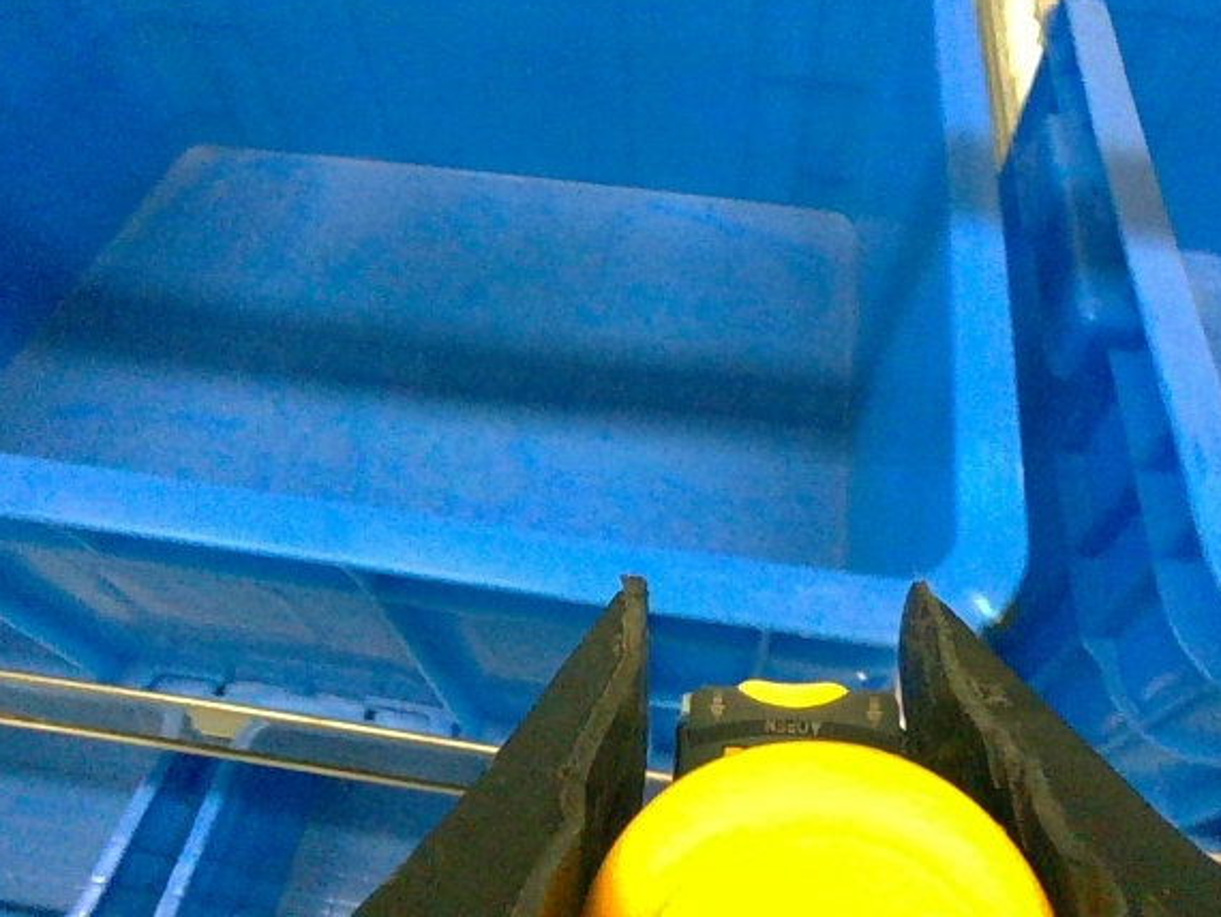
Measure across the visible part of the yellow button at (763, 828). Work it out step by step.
Physical size ≈ 3.1 cm
Endpoints: (626, 828), (1001, 828)
Apparent size = 1001 − 626 = 375 px
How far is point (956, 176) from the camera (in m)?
0.265
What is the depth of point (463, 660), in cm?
24.6
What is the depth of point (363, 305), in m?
0.448
